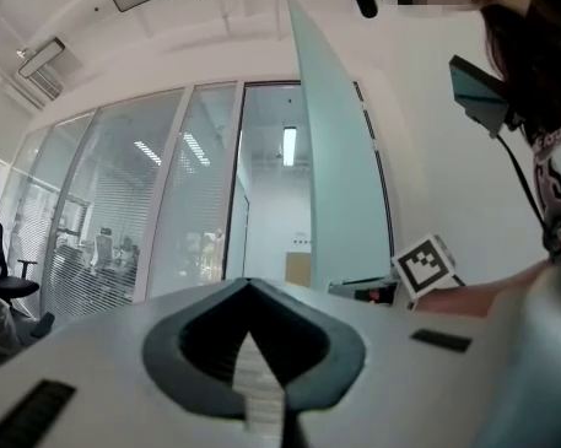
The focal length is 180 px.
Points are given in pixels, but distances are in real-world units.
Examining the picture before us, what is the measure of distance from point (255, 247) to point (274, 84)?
3.81 m

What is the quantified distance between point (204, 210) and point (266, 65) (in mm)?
1295

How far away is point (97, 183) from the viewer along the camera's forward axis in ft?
3.29

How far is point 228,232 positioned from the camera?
982 mm

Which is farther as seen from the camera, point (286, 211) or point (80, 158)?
point (286, 211)

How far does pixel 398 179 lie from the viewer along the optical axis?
1.02 m

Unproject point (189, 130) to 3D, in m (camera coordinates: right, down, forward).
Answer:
(-0.630, -0.644, 1.081)

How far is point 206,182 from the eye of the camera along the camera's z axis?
1.02m

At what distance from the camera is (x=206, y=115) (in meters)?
1.10

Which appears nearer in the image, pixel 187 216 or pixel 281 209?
pixel 187 216

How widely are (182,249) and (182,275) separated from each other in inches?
5.64

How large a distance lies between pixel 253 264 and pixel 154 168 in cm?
374.9

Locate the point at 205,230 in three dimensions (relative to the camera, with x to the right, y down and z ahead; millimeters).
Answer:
(-410, 43, 975)

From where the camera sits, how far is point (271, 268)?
4.55 metres

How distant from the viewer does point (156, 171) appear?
1.03 metres

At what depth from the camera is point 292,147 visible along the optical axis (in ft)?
10.30

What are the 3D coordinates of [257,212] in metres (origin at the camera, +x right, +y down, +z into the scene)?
(-0.587, -0.273, 4.681)

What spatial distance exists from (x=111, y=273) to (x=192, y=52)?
84.37 inches

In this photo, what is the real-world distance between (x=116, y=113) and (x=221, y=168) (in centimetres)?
136.2

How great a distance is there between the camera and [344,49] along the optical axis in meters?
1.24

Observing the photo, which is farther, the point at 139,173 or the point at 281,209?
the point at 281,209
